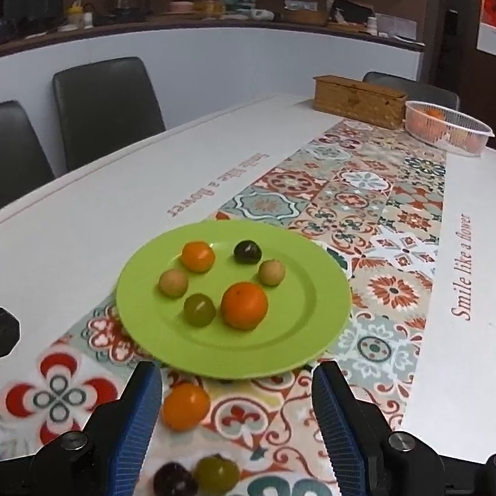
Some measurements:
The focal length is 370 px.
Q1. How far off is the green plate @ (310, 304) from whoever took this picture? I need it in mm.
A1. 346

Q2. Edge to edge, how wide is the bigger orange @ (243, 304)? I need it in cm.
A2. 3.9

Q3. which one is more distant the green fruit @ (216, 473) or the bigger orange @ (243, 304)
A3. bigger orange

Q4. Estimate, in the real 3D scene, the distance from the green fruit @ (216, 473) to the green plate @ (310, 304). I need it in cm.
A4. 18.8

